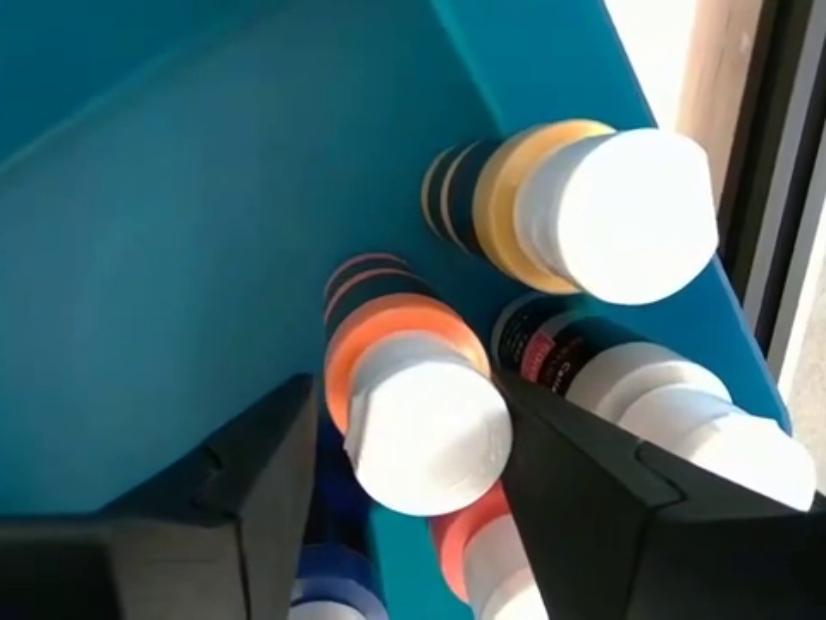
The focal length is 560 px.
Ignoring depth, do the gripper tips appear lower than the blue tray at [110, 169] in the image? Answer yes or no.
Yes.

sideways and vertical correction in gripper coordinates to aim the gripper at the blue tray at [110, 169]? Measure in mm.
left by 89 and up by 35

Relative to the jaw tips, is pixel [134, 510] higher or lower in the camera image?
Lower.

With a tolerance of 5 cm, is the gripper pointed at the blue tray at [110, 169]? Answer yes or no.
No.

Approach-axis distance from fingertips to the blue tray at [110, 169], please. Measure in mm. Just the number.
82

